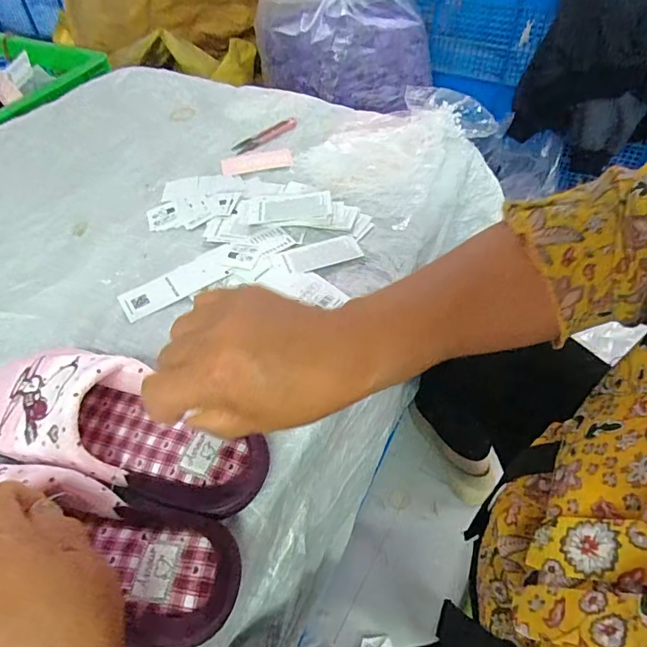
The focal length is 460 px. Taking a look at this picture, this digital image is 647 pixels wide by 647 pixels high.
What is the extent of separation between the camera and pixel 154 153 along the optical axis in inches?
24.99

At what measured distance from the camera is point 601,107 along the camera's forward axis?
3.472 ft

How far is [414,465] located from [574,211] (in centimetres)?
68.2

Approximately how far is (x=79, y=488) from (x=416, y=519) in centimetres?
67.5

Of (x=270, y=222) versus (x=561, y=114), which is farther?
(x=561, y=114)

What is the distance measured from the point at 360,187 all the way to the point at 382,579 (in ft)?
2.074

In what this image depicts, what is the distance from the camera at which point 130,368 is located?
0.339m

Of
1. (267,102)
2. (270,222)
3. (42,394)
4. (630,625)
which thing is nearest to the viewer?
(630,625)

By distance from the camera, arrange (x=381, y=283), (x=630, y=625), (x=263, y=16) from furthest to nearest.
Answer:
(x=263, y=16), (x=381, y=283), (x=630, y=625)

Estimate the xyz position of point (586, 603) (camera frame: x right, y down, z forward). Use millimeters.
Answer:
(123, 131, 217)

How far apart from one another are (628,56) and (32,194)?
115.2 centimetres

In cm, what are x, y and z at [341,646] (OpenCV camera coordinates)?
(2.7, 48.8, 70.3)

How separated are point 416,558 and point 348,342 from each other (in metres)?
0.684

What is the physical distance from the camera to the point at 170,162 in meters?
0.624

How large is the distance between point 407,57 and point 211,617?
1129mm

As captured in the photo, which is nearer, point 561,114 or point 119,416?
point 119,416

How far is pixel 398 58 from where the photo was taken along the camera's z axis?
104.7 centimetres

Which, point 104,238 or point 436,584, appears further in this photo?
point 436,584

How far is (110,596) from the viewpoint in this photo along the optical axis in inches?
8.87

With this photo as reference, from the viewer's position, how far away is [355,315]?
282mm

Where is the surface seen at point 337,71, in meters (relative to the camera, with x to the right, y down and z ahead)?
(0.031, -0.562, 1.037)

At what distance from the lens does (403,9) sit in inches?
41.77

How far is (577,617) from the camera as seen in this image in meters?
0.216
